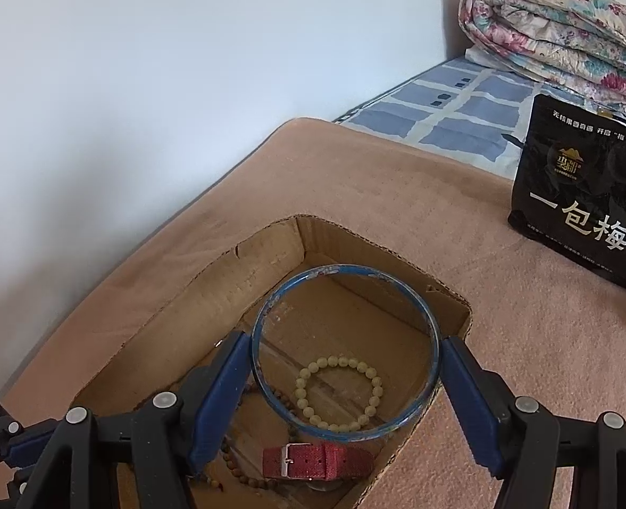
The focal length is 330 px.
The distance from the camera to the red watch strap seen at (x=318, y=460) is 0.143 m.
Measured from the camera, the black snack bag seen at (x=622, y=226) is 0.195 m away.
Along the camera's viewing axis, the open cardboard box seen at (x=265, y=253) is 0.269 m out.
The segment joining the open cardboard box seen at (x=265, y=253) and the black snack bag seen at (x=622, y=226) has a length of 0.324 m.
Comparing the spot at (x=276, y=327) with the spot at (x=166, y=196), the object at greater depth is the spot at (x=166, y=196).
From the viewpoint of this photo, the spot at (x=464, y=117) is 0.505 m away.
